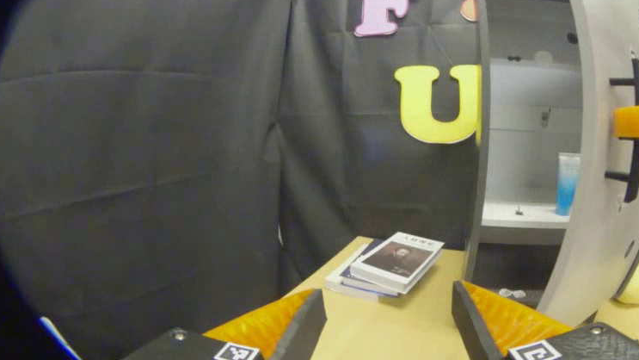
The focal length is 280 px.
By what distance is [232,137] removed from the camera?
3.363 ft

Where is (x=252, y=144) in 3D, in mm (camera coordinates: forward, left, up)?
(1093, 278, 158)

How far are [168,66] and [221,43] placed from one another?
0.258 metres

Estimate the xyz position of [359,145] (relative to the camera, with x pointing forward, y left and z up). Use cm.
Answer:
(106.4, -15.4, 15.5)

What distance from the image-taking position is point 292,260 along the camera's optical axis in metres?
1.281

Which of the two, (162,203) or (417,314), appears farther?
(162,203)

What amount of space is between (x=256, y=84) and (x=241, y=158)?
34.9 centimetres

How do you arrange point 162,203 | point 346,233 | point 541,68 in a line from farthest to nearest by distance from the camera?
point 346,233 > point 162,203 > point 541,68

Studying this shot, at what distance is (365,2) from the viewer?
3.162ft

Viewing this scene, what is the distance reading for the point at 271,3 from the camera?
3.475 feet

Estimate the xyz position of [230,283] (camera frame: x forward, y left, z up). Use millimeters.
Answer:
(1025, 387, -479)

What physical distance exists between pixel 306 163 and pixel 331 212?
256 mm

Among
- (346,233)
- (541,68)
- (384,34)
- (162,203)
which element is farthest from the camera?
(346,233)

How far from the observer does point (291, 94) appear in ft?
3.767

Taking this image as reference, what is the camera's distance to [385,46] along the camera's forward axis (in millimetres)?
958

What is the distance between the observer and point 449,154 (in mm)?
893

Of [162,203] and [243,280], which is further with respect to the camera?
[243,280]

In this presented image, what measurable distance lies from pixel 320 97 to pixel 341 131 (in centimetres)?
18.7

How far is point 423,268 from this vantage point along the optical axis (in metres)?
0.697

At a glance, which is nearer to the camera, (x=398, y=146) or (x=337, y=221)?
(x=398, y=146)

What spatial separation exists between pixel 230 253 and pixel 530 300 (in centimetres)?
101.0

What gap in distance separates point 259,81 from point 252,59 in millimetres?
112

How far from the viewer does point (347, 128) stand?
3.536ft
